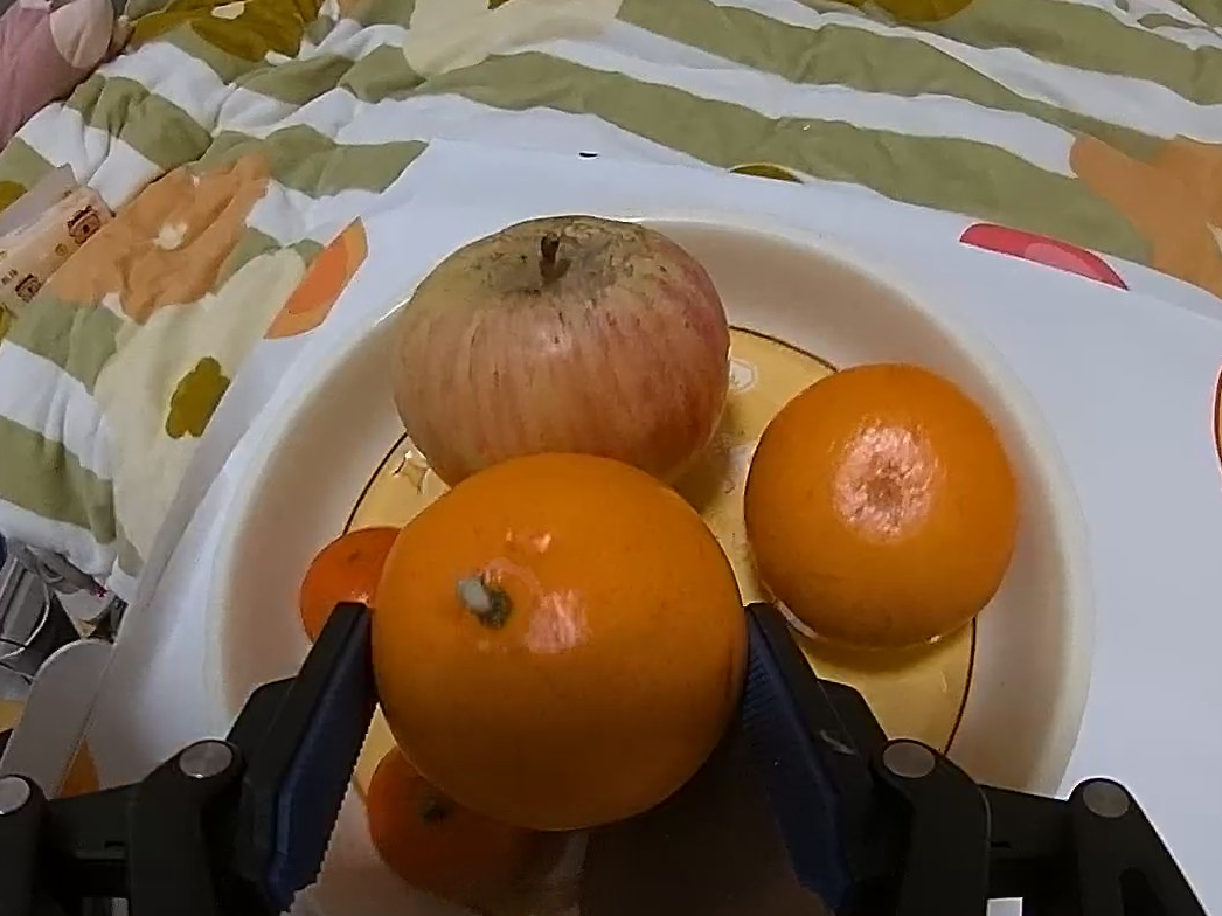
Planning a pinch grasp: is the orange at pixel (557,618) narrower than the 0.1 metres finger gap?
Yes.
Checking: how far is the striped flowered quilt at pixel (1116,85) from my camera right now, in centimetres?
41.7 centimetres.
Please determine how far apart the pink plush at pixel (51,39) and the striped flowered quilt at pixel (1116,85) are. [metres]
1.122 metres.
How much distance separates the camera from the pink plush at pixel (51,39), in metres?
0.613 metres.
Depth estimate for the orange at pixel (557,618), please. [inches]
3.6 inches.
